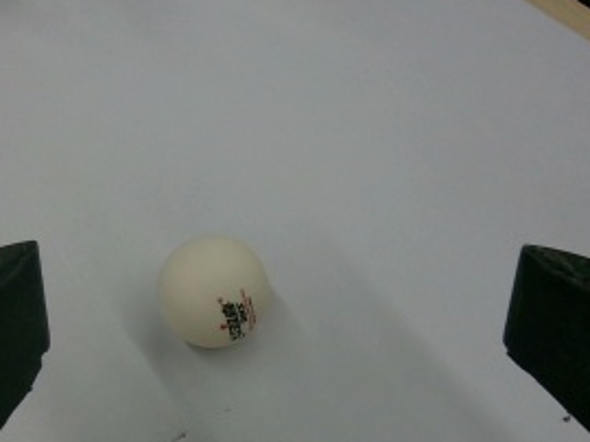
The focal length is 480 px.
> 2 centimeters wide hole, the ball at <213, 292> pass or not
no
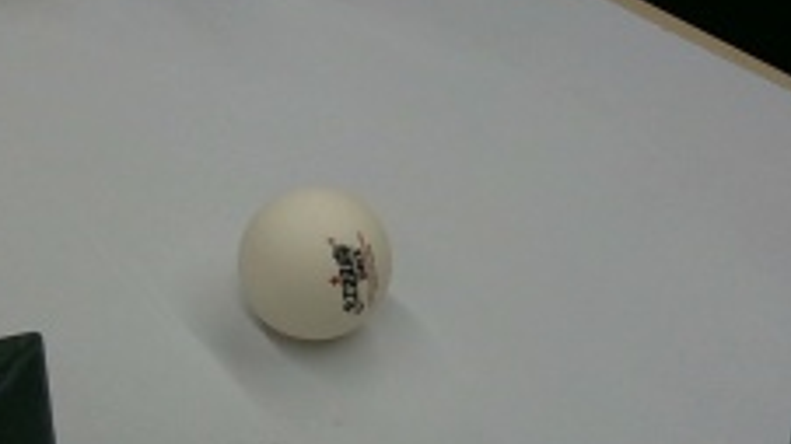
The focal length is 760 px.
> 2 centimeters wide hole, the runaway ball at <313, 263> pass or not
no
